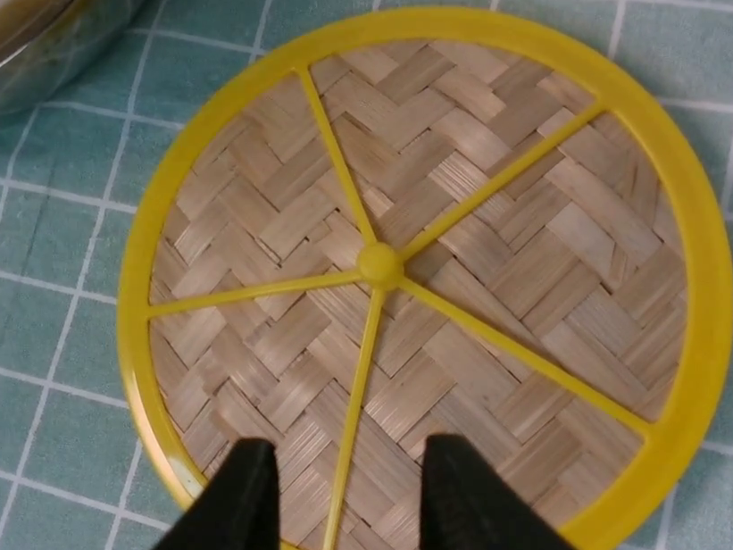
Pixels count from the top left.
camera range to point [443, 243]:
0.274 meters
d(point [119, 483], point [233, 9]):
0.193 meters
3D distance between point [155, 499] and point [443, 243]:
0.139 meters
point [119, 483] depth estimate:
0.295 meters
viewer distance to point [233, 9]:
0.328 meters
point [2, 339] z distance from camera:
0.315 meters
